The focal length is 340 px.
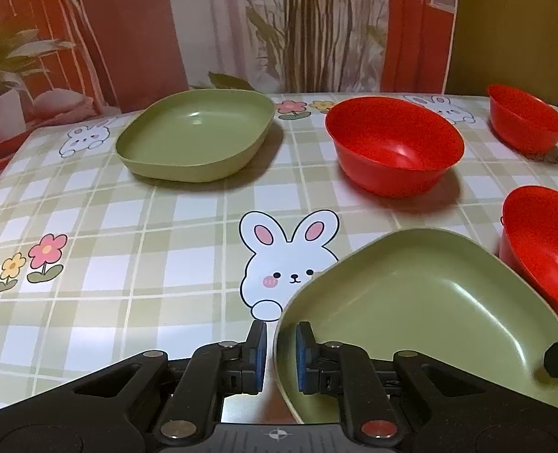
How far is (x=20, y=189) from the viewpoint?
0.29 m

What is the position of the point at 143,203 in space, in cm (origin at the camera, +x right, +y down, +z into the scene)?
(-10.8, -1.9, 25.5)

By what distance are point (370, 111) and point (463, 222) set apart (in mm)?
118

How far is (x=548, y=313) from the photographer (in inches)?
5.20

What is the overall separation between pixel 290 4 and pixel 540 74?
0.40 m

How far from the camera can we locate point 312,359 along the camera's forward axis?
4.03 inches

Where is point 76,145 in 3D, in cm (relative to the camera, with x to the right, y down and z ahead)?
(-23.7, -9.7, 33.7)

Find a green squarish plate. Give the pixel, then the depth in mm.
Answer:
(421, 314), 172 mm

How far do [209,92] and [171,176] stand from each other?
137 mm

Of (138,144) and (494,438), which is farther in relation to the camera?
(138,144)

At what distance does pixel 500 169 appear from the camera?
264 mm

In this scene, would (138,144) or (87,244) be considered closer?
(87,244)

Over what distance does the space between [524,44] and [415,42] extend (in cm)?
19.3

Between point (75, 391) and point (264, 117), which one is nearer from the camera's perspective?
point (75, 391)

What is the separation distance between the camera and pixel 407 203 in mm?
239

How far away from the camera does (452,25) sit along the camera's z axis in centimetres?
34.5

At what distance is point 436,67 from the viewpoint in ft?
1.29

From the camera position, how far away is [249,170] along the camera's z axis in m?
0.27

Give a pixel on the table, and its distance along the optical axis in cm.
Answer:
(102, 259), 21.6 cm
